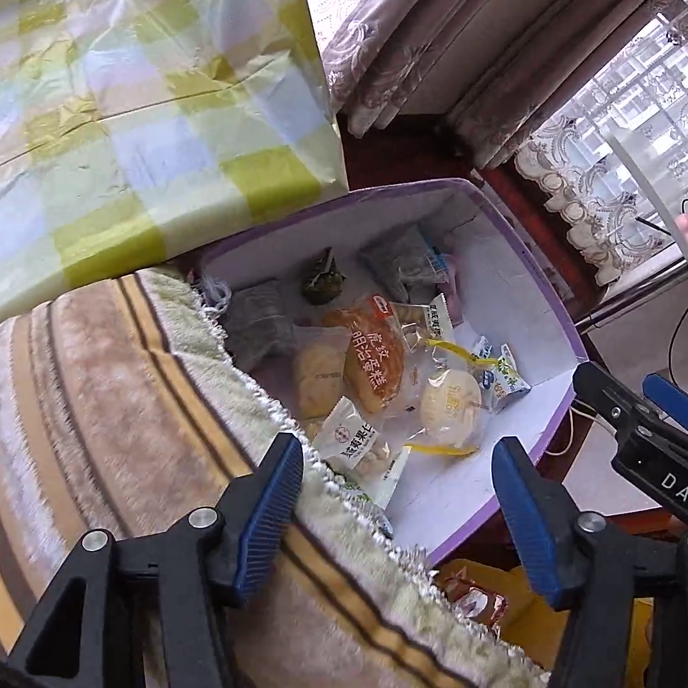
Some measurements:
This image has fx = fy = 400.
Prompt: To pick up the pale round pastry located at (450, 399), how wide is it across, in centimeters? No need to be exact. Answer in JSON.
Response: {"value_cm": 6}

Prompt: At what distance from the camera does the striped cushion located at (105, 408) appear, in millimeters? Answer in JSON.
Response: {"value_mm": 97}

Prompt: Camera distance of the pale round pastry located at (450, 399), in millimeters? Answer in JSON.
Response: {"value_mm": 348}

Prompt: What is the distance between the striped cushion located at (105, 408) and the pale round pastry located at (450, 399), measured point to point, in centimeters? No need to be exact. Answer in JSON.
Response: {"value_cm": 29}

